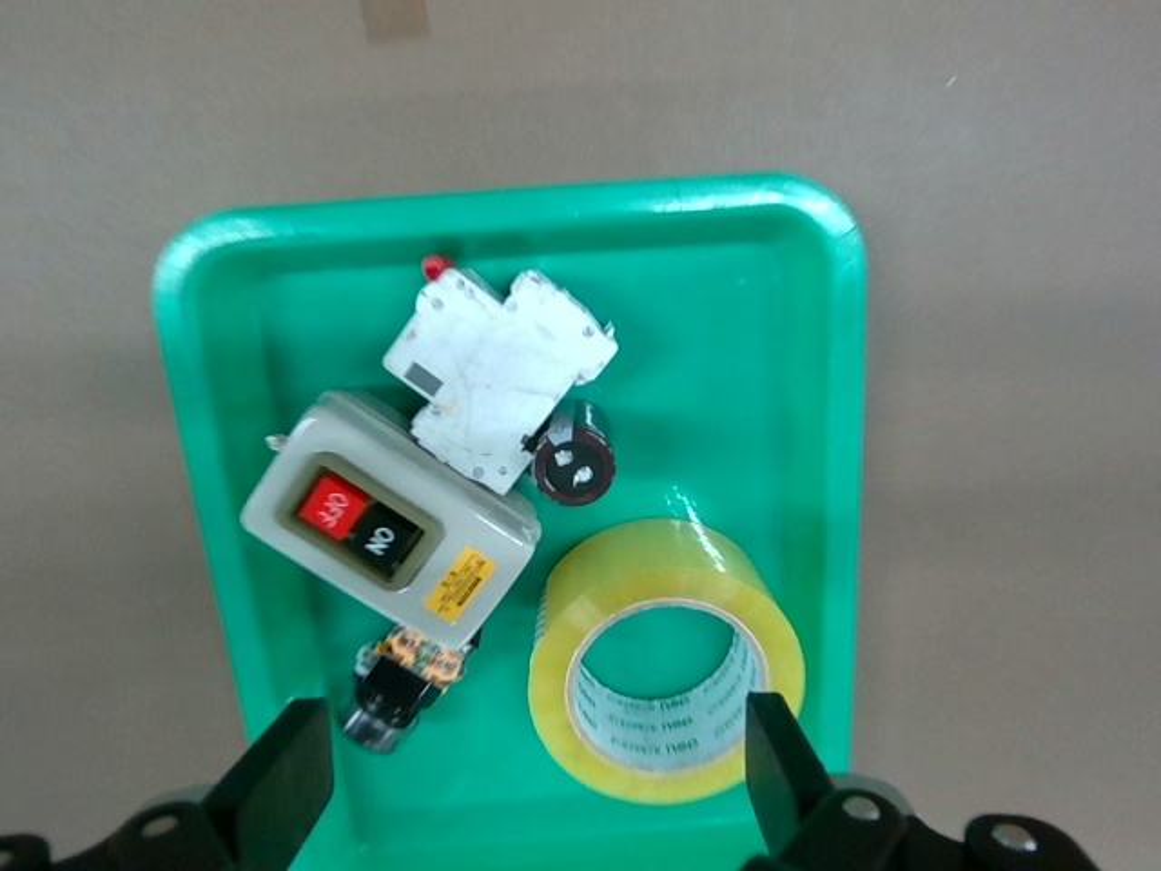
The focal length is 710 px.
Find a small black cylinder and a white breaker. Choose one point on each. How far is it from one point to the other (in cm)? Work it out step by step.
Small black cylinder: at (572, 454), depth ≈ 25.3 cm
White breaker: at (496, 374), depth ≈ 25.9 cm
Difference across the image ≈ 4.1 cm
Depth difference = 25.9 - 25.3 = 0.6 cm
Distance = √(difference across the image² + depth difference²) = √(4.1² + 0.6²) = 4.1 cm
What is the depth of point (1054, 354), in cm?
30.0
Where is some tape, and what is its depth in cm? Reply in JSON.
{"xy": [664, 659], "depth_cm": 33.2}
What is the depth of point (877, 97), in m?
0.270
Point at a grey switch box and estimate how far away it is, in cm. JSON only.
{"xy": [385, 510], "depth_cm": 25.3}
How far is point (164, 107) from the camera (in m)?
0.262
